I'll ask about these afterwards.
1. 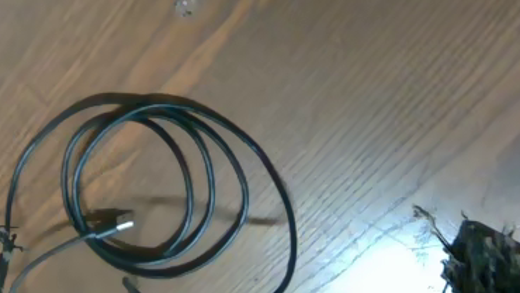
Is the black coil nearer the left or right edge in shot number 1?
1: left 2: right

1: left

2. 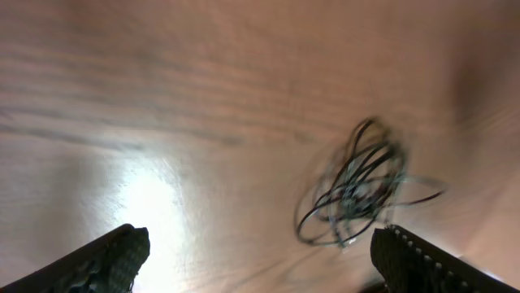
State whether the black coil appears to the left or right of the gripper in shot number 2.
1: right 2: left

1: right

